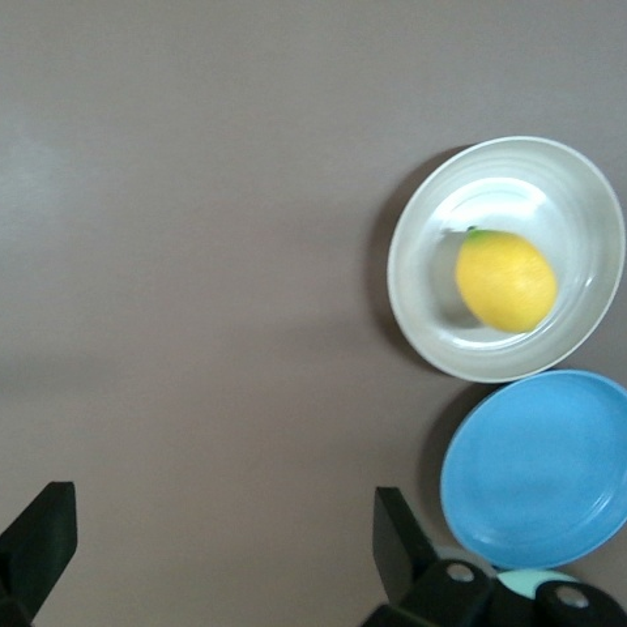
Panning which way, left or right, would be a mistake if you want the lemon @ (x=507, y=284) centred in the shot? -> Left.
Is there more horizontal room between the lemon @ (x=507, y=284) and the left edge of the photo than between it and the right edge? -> Yes.
